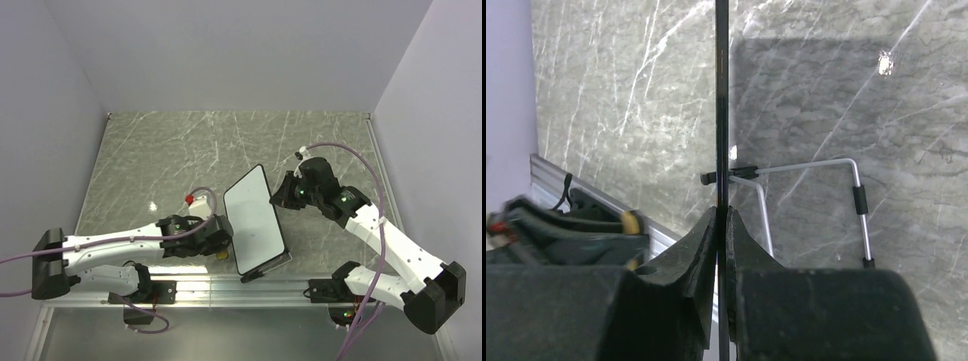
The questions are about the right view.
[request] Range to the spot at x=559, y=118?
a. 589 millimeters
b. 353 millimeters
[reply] a
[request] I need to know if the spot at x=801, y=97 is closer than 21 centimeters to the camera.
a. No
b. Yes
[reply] a
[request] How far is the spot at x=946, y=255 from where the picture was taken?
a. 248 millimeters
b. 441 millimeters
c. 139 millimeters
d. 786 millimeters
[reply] a
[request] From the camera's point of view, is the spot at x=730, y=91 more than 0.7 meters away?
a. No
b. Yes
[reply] a
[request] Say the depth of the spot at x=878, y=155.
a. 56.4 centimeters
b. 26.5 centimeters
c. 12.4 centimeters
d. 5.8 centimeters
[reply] b
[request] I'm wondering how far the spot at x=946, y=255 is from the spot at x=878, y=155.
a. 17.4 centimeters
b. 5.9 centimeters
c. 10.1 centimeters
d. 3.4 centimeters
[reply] c
